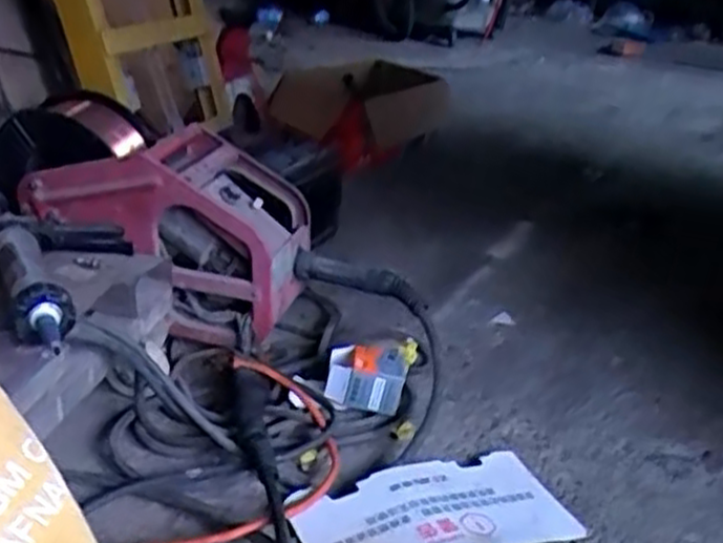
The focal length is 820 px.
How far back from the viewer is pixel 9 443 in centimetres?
26.3

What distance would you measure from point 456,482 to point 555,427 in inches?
11.16

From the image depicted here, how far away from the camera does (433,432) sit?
126.6 cm

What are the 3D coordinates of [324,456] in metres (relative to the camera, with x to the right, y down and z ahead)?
(-0.051, 0.258, 1.139)

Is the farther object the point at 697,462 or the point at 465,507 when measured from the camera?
the point at 697,462

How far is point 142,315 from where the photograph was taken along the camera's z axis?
113.0 centimetres

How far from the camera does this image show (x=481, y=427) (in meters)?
1.27

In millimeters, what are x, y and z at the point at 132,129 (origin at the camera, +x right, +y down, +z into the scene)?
(-375, -232, 1342)

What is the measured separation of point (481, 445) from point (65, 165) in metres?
0.80

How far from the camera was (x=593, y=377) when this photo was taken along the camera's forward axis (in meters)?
1.39

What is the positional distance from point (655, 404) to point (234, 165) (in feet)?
2.60

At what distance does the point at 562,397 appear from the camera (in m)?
1.36

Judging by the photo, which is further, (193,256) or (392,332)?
(392,332)

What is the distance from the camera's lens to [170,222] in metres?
1.28

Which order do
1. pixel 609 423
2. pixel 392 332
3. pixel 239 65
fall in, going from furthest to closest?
1. pixel 239 65
2. pixel 392 332
3. pixel 609 423

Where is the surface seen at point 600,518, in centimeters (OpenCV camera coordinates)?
(31.8, 32.8, 107.8)

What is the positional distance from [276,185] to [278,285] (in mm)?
176

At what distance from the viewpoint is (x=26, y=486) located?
0.852ft

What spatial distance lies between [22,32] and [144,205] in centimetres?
144.0

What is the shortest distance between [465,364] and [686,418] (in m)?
0.37

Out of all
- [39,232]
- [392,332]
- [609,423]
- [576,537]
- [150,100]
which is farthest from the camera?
[150,100]

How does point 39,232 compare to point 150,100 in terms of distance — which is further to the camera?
point 150,100

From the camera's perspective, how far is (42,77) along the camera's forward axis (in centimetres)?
240.2
